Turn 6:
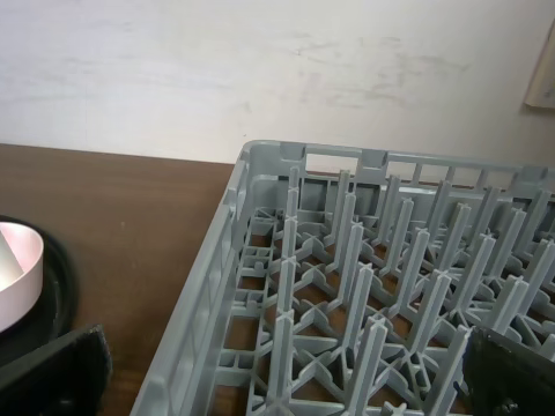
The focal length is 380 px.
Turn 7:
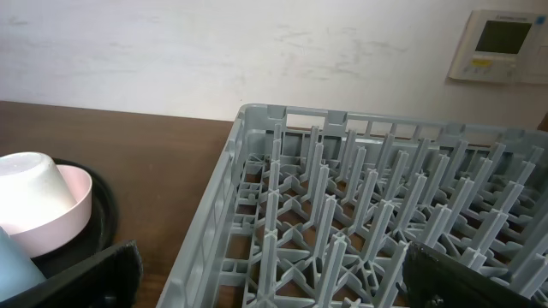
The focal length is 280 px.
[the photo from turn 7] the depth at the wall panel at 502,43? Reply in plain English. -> Its depth is about 529 mm.
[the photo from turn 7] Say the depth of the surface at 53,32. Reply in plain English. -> The surface at 53,32 sits about 562 mm away.
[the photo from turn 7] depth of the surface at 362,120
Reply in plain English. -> 447 mm, roughly.
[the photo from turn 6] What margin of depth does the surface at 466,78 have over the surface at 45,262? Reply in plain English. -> Looks like 180 mm.
